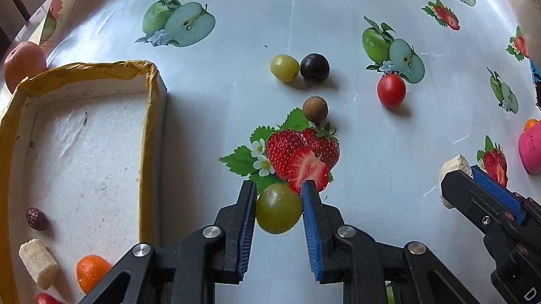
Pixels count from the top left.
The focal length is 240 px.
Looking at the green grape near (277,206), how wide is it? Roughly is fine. About 0.02 m
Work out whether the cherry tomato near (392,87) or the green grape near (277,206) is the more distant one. The cherry tomato
